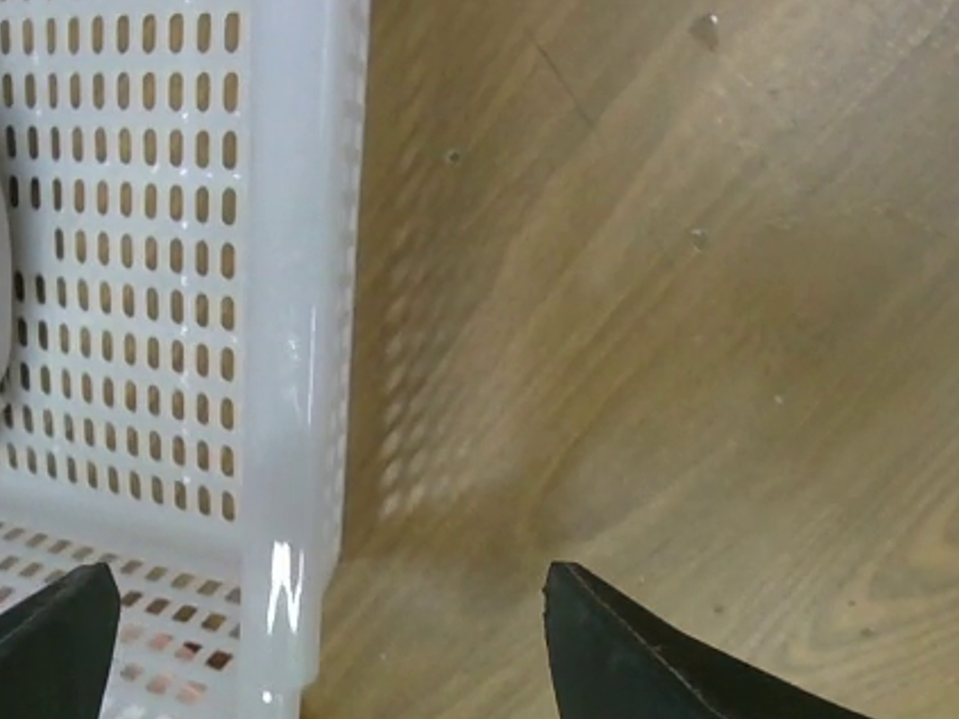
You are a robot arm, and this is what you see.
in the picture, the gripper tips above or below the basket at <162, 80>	below
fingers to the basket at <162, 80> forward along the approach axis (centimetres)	18
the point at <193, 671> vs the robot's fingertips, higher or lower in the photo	lower
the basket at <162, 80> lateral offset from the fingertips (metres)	0.05 to the left
